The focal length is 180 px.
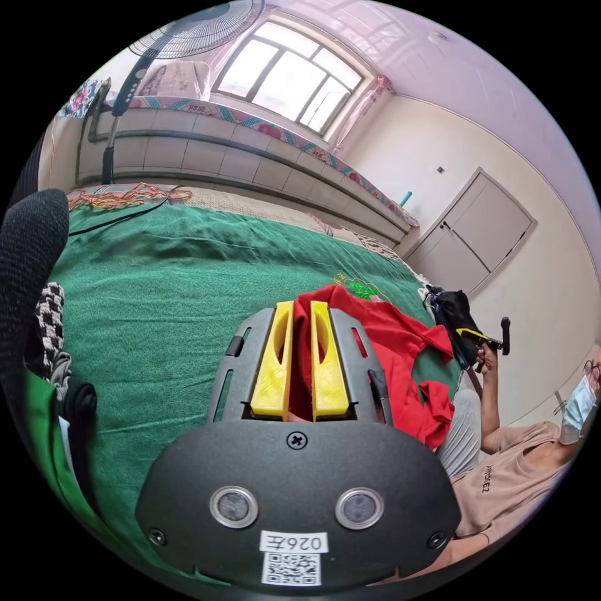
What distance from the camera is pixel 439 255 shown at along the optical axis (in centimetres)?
253.6

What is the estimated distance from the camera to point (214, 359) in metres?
0.273

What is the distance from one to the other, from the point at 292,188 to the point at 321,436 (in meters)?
1.767

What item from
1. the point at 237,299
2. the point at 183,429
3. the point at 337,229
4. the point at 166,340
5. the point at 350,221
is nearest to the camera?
the point at 183,429

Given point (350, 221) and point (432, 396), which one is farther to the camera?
point (350, 221)

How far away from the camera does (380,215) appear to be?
220.9 cm

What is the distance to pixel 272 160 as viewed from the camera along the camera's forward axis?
1105 millimetres

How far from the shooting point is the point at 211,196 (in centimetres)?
63.1

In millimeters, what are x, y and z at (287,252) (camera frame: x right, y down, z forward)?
(-51, -186, 589)

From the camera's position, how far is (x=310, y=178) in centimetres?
138.1

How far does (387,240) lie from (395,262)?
1.992m

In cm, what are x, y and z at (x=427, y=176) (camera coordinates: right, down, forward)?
(244.0, -252.4, 233.7)

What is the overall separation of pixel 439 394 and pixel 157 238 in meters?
0.938

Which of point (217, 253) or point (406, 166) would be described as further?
point (406, 166)

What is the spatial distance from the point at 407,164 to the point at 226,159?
12.002 feet

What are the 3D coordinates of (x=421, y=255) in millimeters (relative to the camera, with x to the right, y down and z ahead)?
(2246, -960, 2804)

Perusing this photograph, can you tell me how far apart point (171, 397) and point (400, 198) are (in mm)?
4147

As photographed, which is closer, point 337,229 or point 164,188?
point 164,188

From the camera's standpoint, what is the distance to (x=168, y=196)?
0.482 metres

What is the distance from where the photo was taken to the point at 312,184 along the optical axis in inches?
57.12

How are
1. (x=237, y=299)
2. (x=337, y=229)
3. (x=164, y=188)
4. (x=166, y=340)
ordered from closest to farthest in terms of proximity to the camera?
(x=166, y=340), (x=237, y=299), (x=164, y=188), (x=337, y=229)

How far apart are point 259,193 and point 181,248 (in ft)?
4.150

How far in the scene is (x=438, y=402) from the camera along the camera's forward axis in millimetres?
396
